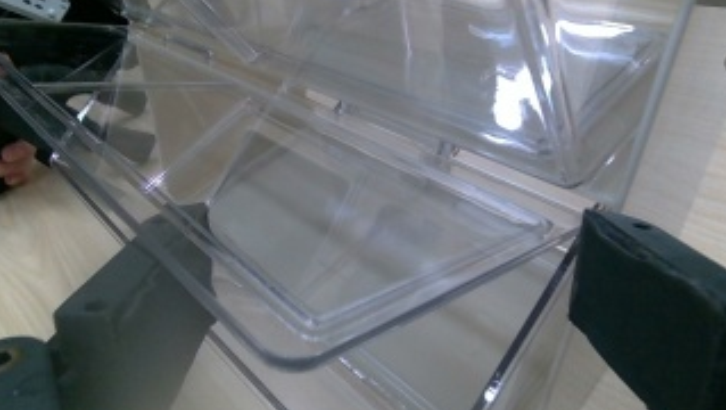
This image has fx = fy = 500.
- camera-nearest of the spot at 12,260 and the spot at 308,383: The spot at 308,383
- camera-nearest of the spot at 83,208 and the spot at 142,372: The spot at 142,372
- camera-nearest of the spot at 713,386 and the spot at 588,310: The spot at 713,386
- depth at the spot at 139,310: 70 millimetres
